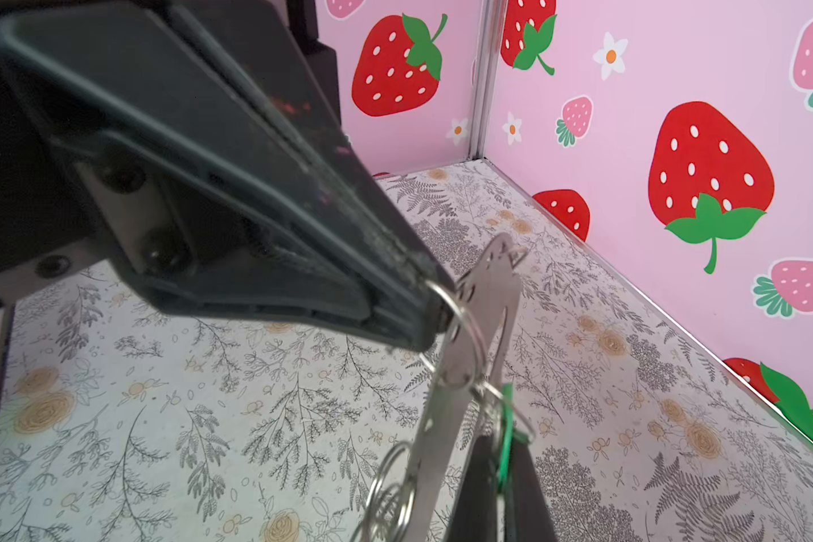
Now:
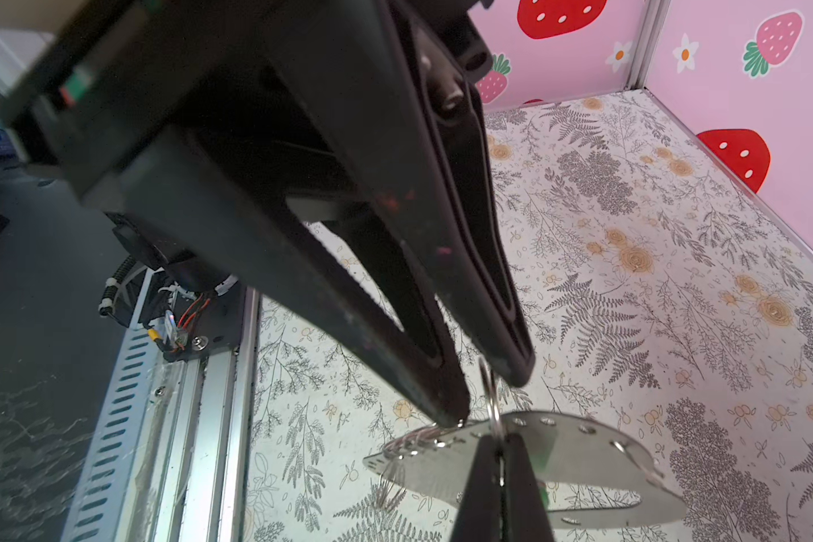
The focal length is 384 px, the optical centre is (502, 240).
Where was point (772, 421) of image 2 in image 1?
[624, 446]
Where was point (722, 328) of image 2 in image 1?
[573, 369]
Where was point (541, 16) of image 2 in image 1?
[377, 96]
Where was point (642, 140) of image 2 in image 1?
[486, 205]
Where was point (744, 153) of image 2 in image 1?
[570, 209]
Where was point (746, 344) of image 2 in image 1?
[593, 379]
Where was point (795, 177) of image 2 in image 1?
[609, 226]
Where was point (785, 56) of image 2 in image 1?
[585, 130]
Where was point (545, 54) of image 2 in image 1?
[385, 130]
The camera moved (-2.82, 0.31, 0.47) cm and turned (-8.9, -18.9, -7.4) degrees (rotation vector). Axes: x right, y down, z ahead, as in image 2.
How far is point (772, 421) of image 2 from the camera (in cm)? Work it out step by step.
Same point in image 1: (624, 446)
Lens distortion: small, but non-square pixels can throw off triangulation
Estimated depth ~ 39.1 cm
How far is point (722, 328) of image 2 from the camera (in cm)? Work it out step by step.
Same point in image 1: (573, 369)
Lens distortion: small, but non-square pixels can throw off triangulation
Estimated depth ~ 45.6 cm
